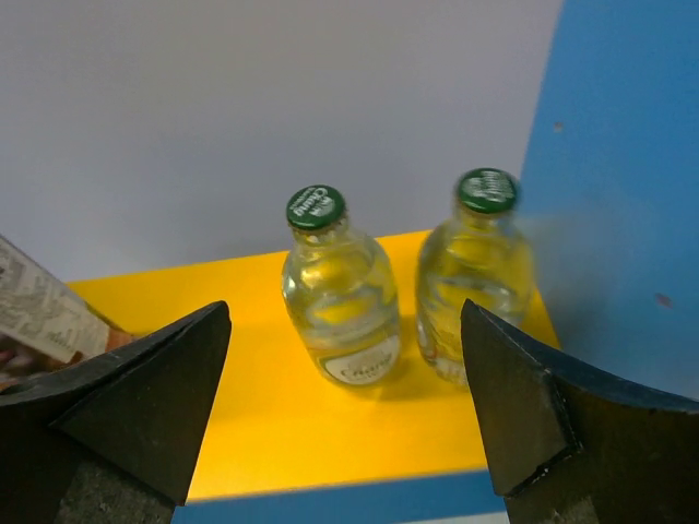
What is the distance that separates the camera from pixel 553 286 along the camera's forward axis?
12.11 inches

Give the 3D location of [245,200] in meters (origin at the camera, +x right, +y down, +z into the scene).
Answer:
(-0.139, -0.073, 0.528)

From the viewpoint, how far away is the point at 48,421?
0.211 ft

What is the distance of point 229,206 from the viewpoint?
53.6 centimetres

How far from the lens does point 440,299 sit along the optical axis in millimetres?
221

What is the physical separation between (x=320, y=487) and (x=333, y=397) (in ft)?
0.191

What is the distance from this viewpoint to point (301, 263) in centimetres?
20.7

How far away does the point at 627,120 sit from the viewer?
0.190 m

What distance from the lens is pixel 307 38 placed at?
1.224 ft

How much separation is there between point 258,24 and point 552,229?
0.291m

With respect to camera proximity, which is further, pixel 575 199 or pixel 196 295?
pixel 196 295

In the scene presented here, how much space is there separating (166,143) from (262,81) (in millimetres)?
134

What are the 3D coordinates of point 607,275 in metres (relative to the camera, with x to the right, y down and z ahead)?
(0.133, 0.009, 0.228)

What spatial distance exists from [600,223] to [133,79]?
0.408 m

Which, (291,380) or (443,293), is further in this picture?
(291,380)

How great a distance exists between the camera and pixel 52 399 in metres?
0.067

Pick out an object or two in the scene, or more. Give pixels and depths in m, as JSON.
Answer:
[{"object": "blue side panel", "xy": [623, 164], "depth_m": 0.199}]
